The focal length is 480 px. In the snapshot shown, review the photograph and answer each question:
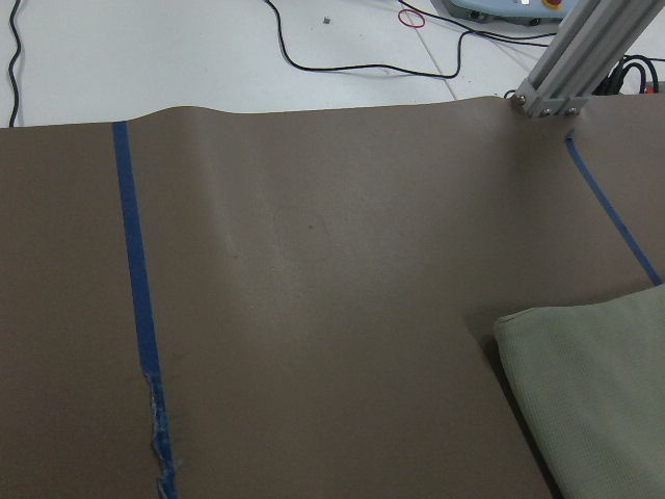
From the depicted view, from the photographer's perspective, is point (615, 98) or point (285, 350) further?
point (615, 98)

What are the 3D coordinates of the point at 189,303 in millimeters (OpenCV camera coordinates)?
(-90, 32, 305)

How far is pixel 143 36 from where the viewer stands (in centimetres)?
57.2

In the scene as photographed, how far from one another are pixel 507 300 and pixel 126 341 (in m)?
0.262

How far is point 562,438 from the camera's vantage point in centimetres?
31.0

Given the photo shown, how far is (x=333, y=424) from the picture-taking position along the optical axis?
28.5 cm

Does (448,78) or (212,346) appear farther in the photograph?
(448,78)

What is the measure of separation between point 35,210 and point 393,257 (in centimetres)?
24.4

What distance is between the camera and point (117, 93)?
518 millimetres

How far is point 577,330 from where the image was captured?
0.357m

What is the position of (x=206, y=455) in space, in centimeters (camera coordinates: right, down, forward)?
(-6.9, 11.1, 26.3)

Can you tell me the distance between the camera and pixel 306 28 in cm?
64.6

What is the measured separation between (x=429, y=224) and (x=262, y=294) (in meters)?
0.146

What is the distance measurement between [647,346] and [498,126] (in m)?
0.228

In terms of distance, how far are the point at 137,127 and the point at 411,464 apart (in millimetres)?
304

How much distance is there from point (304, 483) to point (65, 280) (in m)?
0.187

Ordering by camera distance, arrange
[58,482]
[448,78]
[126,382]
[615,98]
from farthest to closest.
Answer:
[448,78], [615,98], [126,382], [58,482]

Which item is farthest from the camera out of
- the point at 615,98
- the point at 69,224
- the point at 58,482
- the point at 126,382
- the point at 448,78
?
the point at 448,78

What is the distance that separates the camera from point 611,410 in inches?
12.92

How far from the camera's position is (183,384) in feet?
0.915

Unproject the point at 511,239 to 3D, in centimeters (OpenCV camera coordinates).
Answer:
(14.4, -1.0, 39.0)

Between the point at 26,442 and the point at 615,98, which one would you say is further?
the point at 615,98

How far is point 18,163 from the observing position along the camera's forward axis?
0.329 metres
